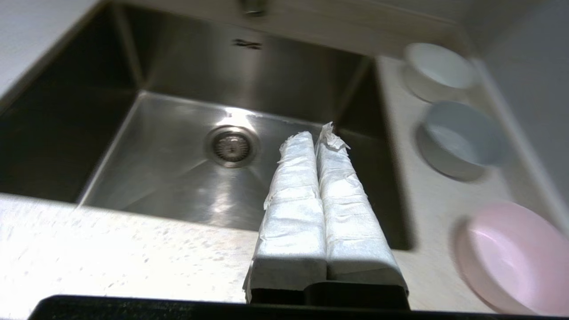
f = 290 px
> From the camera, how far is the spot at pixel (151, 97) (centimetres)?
68.5 cm
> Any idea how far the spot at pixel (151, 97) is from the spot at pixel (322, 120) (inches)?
16.5 in
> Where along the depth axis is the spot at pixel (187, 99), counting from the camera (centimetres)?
69.5 cm
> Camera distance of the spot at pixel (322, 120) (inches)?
28.1 in
